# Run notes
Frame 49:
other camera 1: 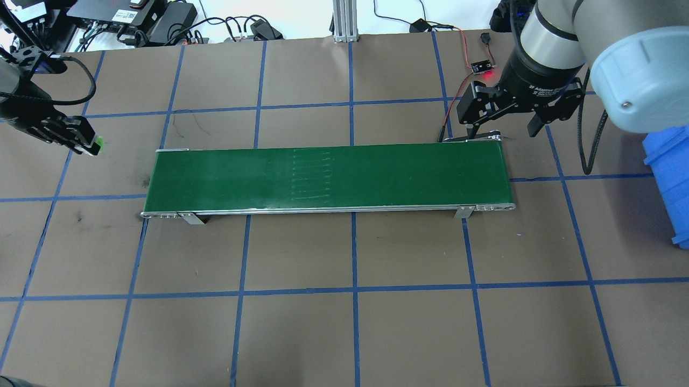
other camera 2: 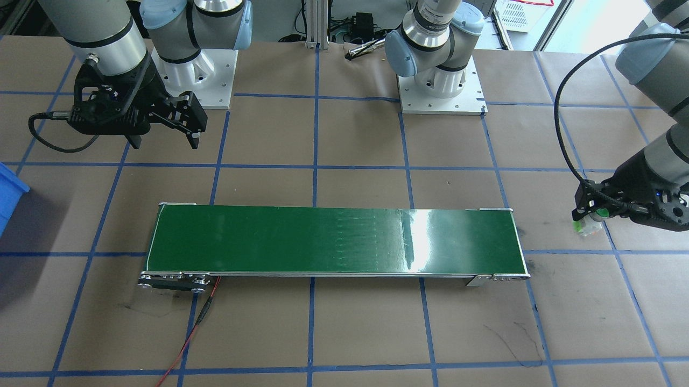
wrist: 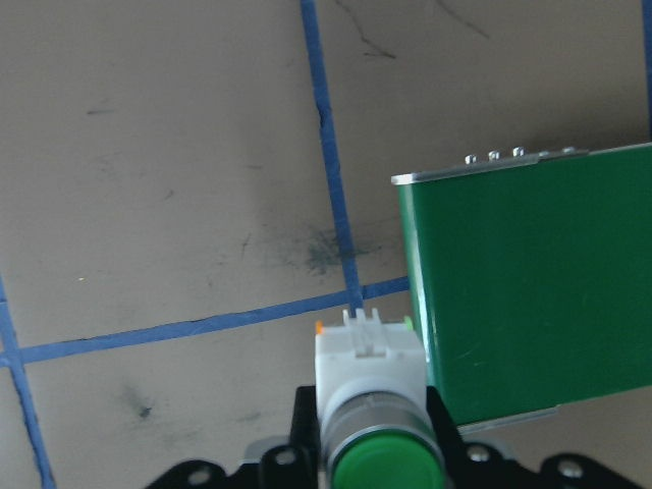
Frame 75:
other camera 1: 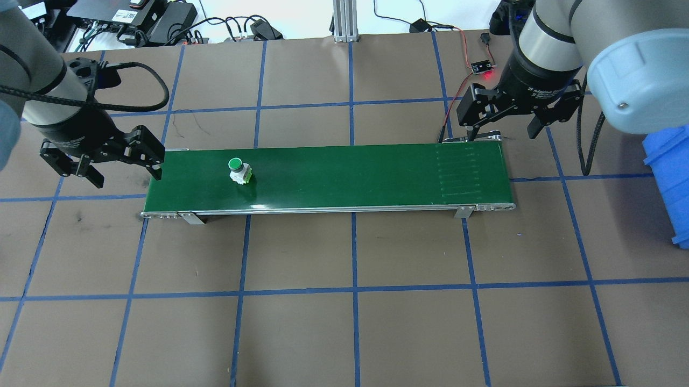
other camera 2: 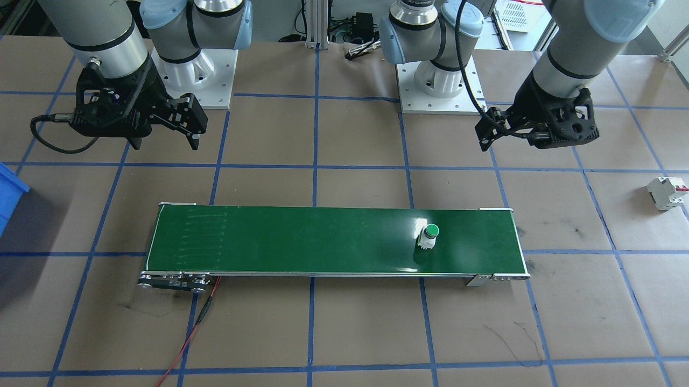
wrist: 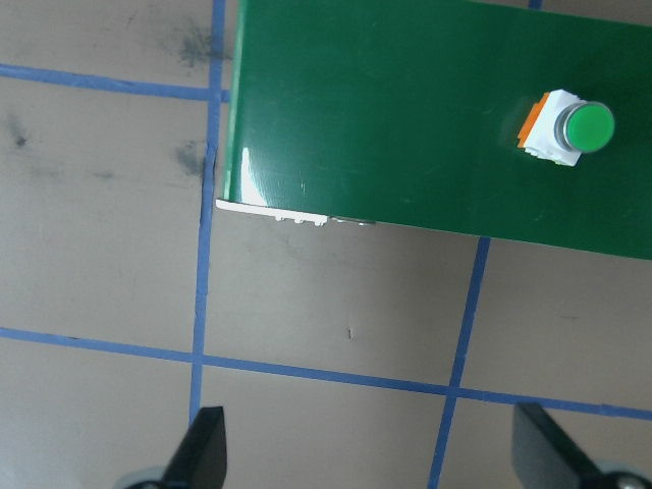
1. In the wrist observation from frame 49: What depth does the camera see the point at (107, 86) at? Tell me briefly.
309mm from the camera.
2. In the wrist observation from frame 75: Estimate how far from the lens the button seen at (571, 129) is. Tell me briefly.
Roughly 279mm from the viewpoint.
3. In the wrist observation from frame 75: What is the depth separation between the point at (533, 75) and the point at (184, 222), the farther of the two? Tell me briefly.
Approximately 106mm.
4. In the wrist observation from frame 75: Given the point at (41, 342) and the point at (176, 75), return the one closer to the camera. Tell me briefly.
The point at (176, 75).
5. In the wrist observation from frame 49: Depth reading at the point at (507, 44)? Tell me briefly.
Looks like 330mm.
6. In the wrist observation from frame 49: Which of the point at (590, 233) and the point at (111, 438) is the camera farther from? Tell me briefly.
the point at (111, 438)
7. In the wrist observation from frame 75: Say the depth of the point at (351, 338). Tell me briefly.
I'd estimate 431mm.
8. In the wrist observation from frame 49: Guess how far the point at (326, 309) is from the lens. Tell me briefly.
The depth is 343mm.
